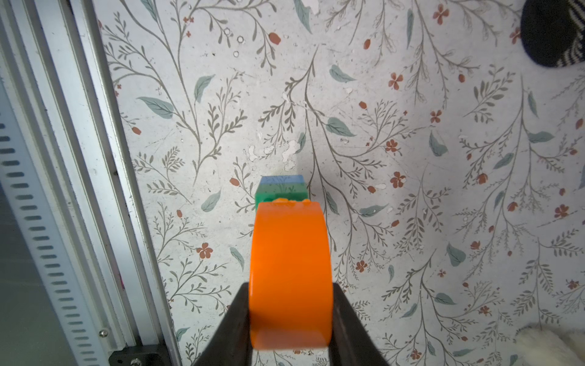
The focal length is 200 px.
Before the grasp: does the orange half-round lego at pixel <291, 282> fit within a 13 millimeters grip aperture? No.
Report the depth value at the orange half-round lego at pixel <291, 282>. I'd estimate 0.077 meters.
